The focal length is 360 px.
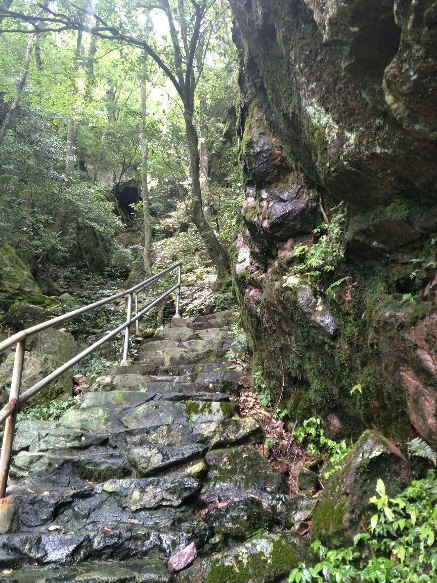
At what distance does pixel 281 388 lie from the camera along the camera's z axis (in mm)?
3477

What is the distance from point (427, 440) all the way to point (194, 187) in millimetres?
6716

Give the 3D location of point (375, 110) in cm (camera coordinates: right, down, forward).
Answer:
(87, -100, 200)

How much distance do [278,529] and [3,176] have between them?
382 inches

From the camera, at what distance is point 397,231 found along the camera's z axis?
2141mm

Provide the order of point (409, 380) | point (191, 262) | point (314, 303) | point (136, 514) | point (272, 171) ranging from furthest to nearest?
point (191, 262) > point (272, 171) > point (314, 303) > point (136, 514) > point (409, 380)

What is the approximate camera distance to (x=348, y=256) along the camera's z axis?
2547mm

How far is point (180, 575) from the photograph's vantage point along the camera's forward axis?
180cm

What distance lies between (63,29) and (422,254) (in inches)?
305

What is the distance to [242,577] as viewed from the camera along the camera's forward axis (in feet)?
5.65

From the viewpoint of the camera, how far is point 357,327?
7.93 ft

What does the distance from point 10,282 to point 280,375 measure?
7389 millimetres

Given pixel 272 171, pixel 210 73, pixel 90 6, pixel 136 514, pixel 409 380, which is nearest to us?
pixel 409 380

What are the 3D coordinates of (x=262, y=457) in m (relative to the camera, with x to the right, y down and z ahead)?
(0.34, 1.29, 2.81)

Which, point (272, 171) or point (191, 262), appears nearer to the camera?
point (272, 171)

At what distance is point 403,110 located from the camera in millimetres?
1702

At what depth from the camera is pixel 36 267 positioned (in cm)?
1057

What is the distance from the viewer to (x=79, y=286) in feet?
39.0

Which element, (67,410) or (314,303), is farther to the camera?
(67,410)

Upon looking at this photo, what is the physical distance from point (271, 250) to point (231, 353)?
5.63 ft

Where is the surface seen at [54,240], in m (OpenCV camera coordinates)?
(-4.67, -1.46, 10.29)

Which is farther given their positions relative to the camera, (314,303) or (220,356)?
(220,356)

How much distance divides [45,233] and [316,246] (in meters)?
9.34
